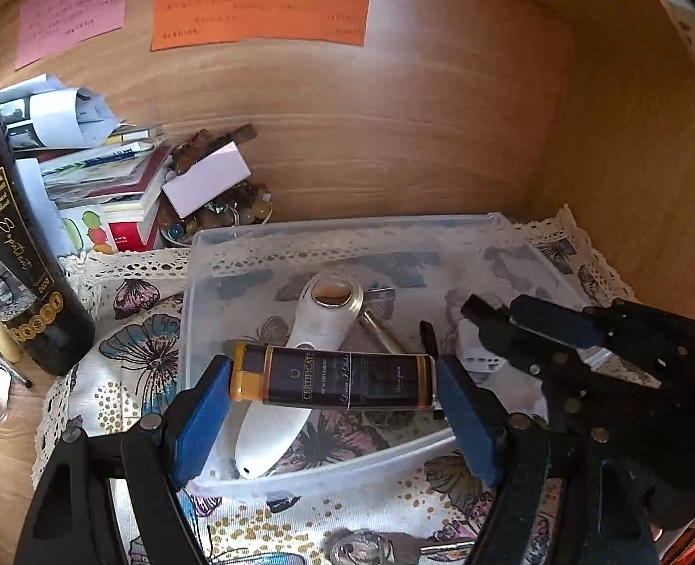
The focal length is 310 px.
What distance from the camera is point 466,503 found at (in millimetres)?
138

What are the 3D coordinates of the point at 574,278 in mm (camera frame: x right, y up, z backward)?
(300, 4, -324)

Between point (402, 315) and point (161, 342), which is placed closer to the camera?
point (161, 342)

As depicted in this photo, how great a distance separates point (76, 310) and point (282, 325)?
17.4 cm

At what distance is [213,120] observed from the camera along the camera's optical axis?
0.25 meters

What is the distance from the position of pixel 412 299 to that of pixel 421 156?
0.614 ft

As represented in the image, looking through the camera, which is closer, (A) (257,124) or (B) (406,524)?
(B) (406,524)

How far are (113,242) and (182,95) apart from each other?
15.4 cm

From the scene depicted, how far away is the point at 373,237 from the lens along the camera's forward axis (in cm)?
31.6

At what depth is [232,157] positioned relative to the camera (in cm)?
22.0

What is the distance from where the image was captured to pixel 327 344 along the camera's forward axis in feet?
0.63

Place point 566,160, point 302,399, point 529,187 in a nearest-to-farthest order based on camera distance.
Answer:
point 302,399
point 566,160
point 529,187

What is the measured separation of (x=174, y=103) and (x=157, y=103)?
1.9 centimetres

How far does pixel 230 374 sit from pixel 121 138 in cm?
23.0

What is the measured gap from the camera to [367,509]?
0.13 m

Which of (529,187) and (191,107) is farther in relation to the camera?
(529,187)

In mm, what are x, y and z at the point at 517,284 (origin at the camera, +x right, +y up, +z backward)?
(185, -3, -298)

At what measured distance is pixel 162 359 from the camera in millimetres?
179

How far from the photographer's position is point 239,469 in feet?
0.44

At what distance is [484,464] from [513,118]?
423 millimetres

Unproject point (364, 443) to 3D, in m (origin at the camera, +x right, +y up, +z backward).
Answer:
(0.011, -0.096, -0.165)

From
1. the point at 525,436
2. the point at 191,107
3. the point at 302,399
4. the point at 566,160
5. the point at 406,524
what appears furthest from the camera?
the point at 566,160

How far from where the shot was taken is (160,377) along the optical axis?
17.0 centimetres
